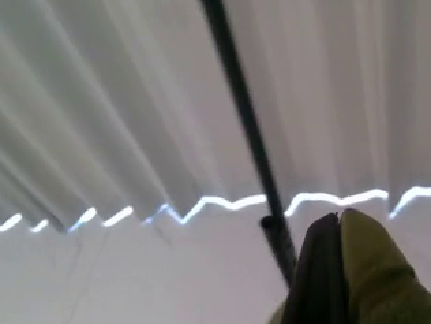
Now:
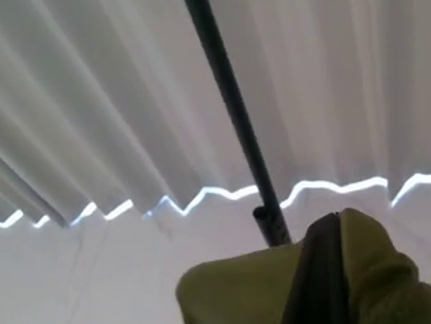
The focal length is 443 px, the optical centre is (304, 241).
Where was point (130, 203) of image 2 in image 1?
[129, 209]
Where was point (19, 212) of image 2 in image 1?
[18, 216]
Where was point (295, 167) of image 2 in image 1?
[295, 178]
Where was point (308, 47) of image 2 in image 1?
[313, 61]
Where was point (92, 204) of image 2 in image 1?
[91, 210]
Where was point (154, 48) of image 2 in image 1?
[160, 58]
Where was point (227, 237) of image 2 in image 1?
[227, 247]
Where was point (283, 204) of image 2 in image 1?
[285, 214]
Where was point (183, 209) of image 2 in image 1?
[182, 218]
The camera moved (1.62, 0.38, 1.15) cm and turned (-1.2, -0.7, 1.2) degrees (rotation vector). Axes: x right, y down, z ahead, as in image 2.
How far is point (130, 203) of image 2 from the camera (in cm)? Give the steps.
Match in image 1: (129, 209)
Lens distortion: small
Corrected for the turn = (129, 209) rotated by (1.2, 0.7, -1.2) degrees = (134, 203)
Parallax in x = 134 − 130 = 4 px, too small to triangulate
Estimated depth ≈ 175.0 cm
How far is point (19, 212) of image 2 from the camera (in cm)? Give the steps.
Match in image 1: (18, 216)
Lens distortion: too large to triangulate
Estimated depth ≈ 184.7 cm
